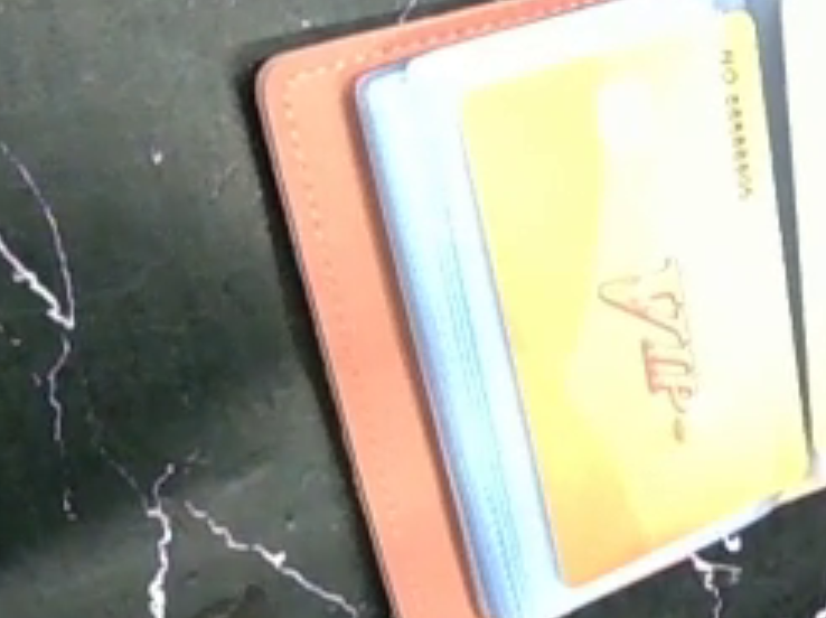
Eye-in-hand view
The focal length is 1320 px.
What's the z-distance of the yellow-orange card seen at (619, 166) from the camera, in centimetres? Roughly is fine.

21 cm.

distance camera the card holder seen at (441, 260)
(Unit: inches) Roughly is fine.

8 in.

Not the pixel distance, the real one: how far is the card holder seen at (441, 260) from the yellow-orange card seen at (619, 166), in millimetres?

32 mm.

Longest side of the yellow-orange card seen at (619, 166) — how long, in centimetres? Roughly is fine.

9 cm.

